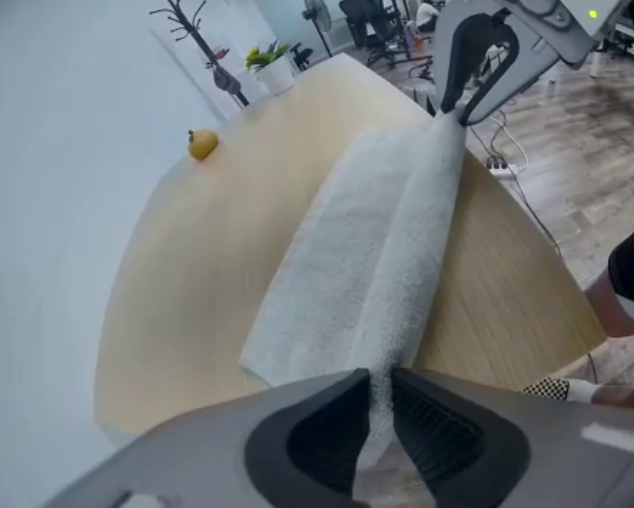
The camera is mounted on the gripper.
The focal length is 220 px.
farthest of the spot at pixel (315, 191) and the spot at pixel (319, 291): spot at pixel (315, 191)
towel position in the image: (372, 232)
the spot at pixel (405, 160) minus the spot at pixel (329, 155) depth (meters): -0.078
